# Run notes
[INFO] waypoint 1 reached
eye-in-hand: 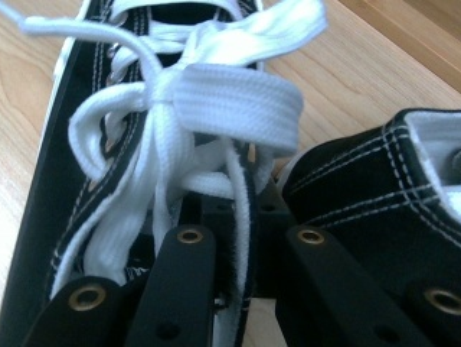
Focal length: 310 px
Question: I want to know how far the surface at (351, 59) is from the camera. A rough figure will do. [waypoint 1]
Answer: approximately 191 millimeters

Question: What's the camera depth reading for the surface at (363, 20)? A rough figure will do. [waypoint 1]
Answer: approximately 204 millimeters

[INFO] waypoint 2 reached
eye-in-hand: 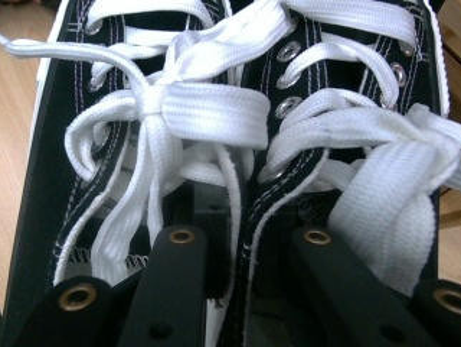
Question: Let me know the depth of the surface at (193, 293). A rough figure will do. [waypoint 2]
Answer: approximately 57 millimeters

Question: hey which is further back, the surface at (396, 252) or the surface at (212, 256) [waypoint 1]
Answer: the surface at (396, 252)

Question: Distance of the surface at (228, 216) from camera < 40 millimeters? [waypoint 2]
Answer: nope

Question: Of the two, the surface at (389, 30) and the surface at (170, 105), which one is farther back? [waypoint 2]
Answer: the surface at (389, 30)

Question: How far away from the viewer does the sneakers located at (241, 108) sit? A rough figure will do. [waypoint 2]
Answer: approximately 81 millimeters

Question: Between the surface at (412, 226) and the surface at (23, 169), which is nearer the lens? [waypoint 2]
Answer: the surface at (412, 226)

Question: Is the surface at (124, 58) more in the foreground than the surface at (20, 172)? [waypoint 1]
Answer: yep

